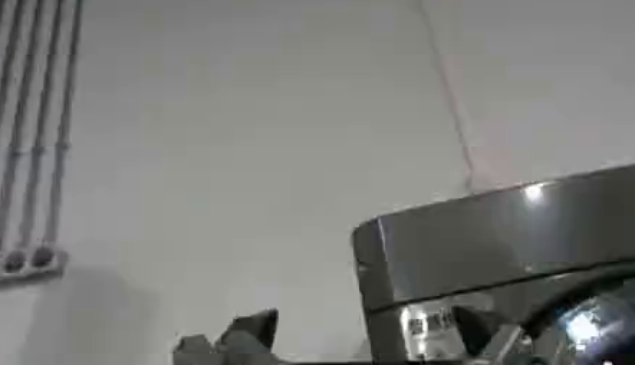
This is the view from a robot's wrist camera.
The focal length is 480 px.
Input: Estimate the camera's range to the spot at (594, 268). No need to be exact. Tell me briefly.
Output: 60 centimeters from the camera.
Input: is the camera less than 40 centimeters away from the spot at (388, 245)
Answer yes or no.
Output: no
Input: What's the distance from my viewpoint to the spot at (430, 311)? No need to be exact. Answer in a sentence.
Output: It's roughly 62 centimeters from the lens.
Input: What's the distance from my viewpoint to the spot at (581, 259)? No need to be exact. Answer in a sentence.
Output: Its depth is about 61 centimeters.
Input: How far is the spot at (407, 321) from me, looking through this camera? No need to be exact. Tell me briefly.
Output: Roughly 62 centimeters.
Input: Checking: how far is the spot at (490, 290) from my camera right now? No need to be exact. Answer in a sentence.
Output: It's about 62 centimeters away.
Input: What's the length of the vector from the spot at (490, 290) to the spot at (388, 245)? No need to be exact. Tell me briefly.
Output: Roughly 15 centimeters in a straight line.
